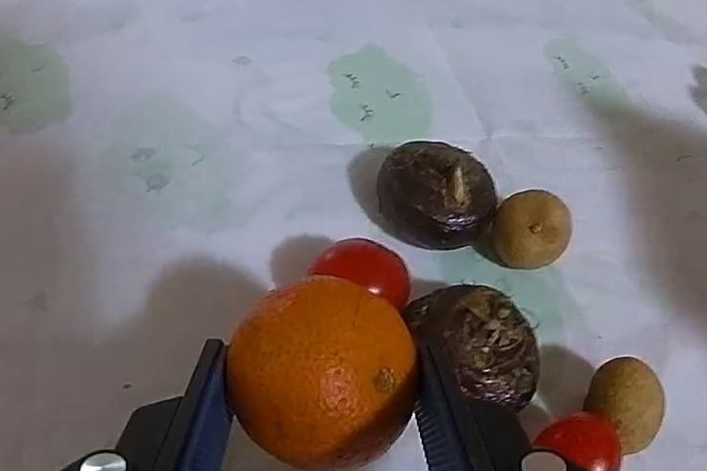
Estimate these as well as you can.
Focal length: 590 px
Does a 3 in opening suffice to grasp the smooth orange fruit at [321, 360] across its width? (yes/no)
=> Yes
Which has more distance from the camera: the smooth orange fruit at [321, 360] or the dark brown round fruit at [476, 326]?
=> Farther: the dark brown round fruit
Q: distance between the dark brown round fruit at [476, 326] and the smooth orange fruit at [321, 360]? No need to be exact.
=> Roughly 6 cm in a straight line.
